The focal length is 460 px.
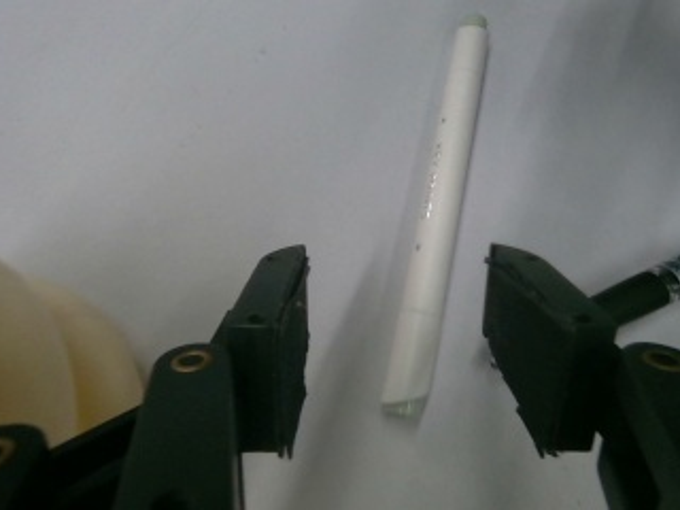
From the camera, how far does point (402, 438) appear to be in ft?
0.422

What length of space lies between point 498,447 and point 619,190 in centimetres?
9.4

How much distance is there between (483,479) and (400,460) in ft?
0.074

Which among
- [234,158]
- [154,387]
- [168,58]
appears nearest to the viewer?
[154,387]

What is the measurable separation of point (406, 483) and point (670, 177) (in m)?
0.132

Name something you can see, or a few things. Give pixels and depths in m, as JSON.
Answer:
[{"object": "white pen", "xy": [434, 202], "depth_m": 0.144}]

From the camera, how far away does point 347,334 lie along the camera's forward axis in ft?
0.462

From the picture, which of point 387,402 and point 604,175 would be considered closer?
point 387,402

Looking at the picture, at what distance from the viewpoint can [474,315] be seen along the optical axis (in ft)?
0.459

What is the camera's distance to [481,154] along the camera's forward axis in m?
0.161

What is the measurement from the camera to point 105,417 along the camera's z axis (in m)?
0.107

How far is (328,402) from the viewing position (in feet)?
0.438

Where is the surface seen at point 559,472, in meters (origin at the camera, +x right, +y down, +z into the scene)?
(0.059, 0.059, 0.122)

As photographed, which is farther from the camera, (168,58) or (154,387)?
(168,58)

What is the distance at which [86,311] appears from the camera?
0.130 metres

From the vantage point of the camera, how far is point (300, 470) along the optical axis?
0.127m

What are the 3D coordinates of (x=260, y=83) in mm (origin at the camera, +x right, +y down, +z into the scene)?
(-31, -67, 180)

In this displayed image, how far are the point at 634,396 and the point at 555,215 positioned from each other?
0.328 ft
